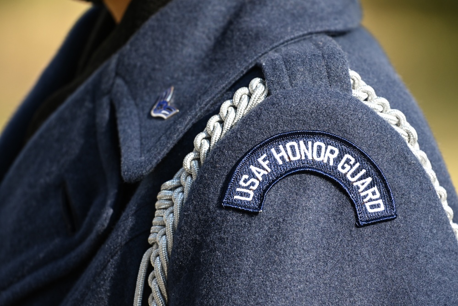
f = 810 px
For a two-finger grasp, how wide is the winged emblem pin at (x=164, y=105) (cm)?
Probably around 2.2cm.

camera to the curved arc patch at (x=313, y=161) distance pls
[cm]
It's 44.3cm away.

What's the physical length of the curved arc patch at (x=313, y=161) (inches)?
It measures roughly 3.3in.

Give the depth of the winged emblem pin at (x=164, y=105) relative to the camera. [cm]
Depth: 54.4cm.

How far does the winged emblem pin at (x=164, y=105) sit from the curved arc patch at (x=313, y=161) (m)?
About 0.140m.

